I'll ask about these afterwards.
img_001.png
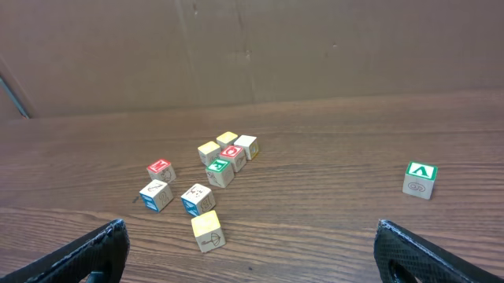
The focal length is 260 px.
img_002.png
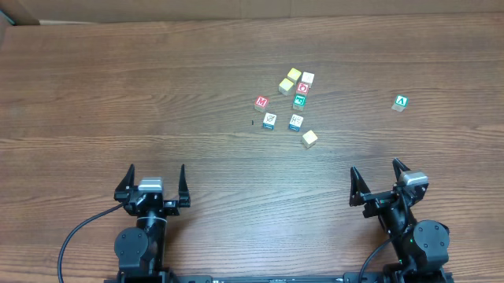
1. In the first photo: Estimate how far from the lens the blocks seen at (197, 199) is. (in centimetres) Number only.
33.0
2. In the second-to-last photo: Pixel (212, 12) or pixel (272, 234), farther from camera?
pixel (212, 12)
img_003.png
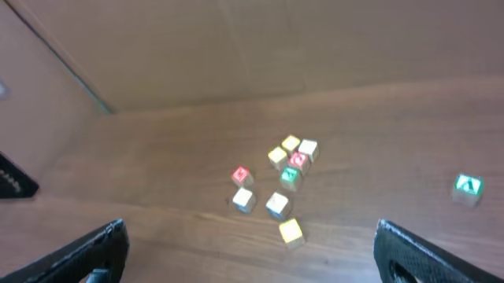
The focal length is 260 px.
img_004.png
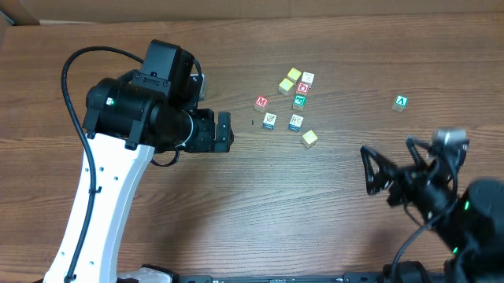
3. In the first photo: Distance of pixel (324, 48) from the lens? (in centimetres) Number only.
54.4
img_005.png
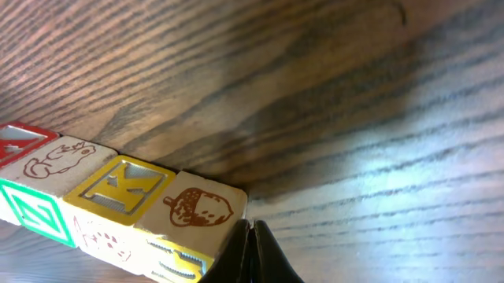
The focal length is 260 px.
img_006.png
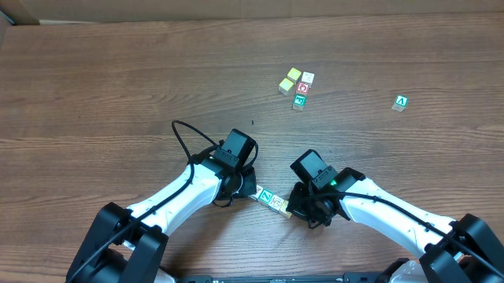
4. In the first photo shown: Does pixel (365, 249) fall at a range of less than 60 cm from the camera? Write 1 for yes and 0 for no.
1
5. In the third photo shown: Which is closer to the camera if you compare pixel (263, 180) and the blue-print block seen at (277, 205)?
blue-print block seen at (277, 205)
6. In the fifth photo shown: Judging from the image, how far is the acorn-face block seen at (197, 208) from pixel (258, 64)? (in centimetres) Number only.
5.5
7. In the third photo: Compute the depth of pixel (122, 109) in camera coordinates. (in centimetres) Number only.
103.4
